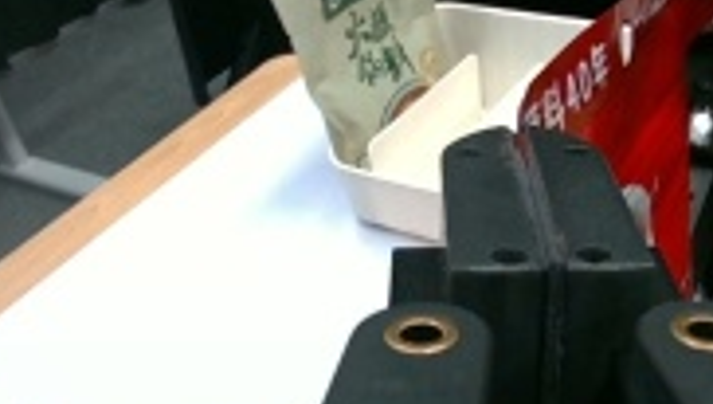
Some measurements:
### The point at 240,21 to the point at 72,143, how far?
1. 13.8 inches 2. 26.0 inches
2

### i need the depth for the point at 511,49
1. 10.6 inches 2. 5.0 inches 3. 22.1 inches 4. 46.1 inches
3

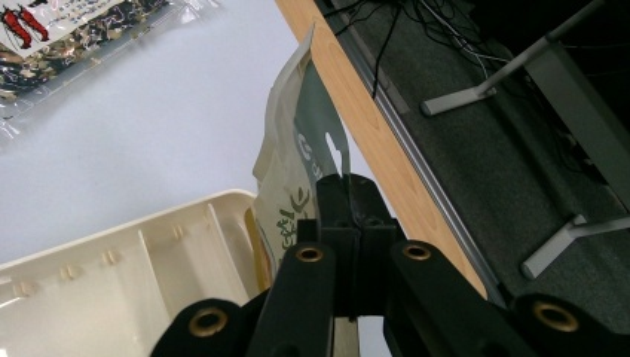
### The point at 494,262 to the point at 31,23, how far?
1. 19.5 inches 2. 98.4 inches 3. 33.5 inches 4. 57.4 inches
4

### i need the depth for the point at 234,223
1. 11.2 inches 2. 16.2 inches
1

